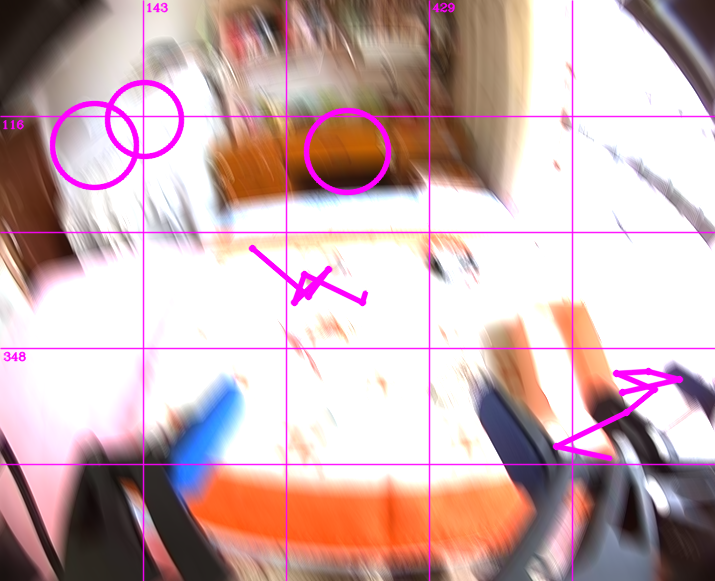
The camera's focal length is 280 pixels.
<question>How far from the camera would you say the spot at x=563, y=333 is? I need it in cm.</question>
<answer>31.7</answer>
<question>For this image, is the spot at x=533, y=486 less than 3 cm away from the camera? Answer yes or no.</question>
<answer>no</answer>
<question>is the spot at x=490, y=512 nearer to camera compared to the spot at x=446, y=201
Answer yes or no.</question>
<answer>yes</answer>
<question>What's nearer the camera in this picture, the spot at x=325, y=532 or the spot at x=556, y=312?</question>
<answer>spot at x=325, y=532</answer>
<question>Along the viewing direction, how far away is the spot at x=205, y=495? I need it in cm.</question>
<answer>21.1</answer>
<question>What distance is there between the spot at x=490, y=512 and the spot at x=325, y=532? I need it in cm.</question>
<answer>16.2</answer>
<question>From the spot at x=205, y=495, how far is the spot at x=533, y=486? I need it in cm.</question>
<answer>30.9</answer>
